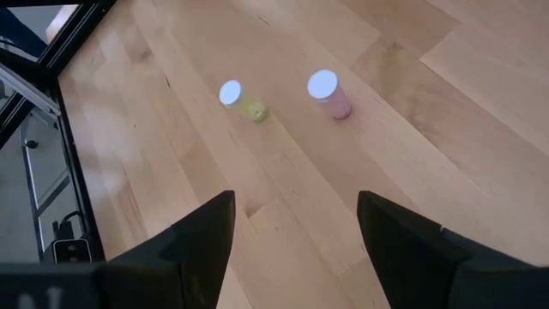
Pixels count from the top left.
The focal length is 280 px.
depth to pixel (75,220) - 17.3in.
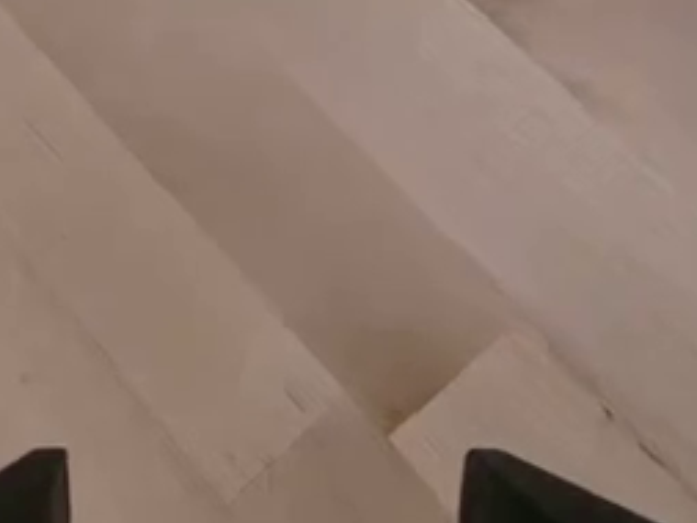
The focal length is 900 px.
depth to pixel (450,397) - 9.3in.
